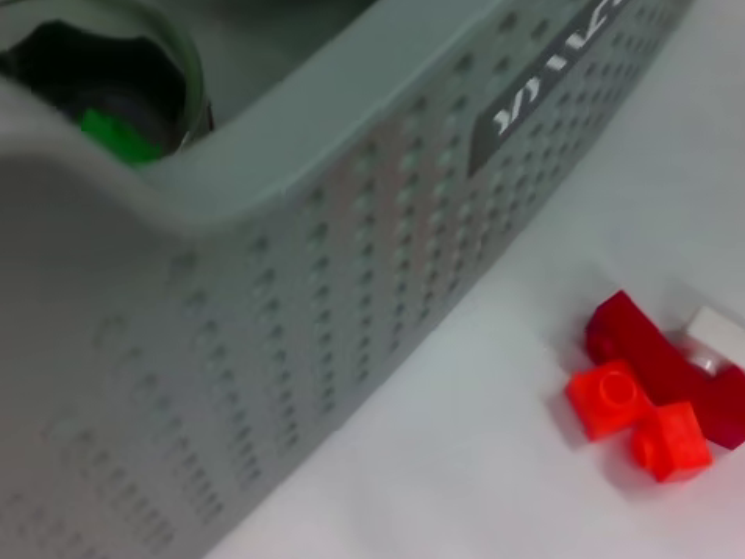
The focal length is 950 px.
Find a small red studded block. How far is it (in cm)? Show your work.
Pixel: (608, 400)
Endpoints: (577, 413), (639, 382)
Size in the image = √((639 - 577)² + (413 - 382)²) = 69 px
Real size ≈ 1.7 cm
Depth = focal length · real size / size in the image = 950 · 1.7 / 69 = 23.4 cm
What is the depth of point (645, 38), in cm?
23.5
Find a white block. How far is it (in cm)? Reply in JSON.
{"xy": [712, 334], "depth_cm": 24.1}
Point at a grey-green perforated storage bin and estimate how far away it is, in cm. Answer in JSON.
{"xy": [119, 347], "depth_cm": 11.1}
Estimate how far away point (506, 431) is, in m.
0.243
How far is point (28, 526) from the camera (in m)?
0.125
